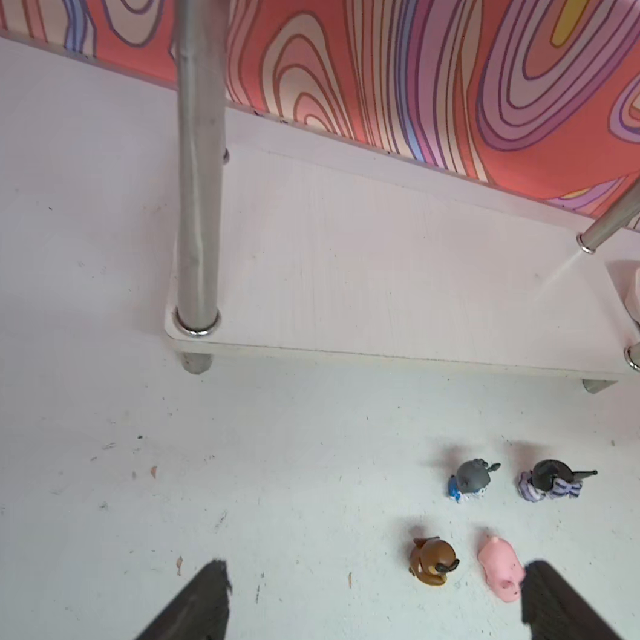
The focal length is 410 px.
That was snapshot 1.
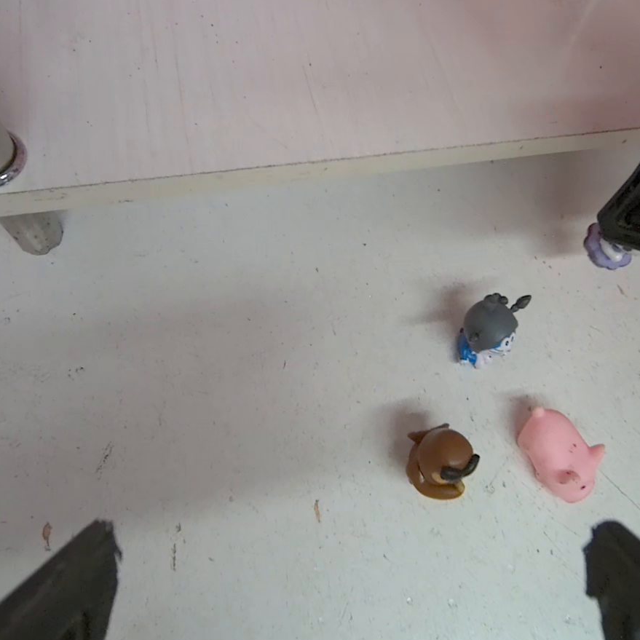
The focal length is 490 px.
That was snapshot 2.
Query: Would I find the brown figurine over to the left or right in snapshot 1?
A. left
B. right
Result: B
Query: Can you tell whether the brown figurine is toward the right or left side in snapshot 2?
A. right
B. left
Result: A
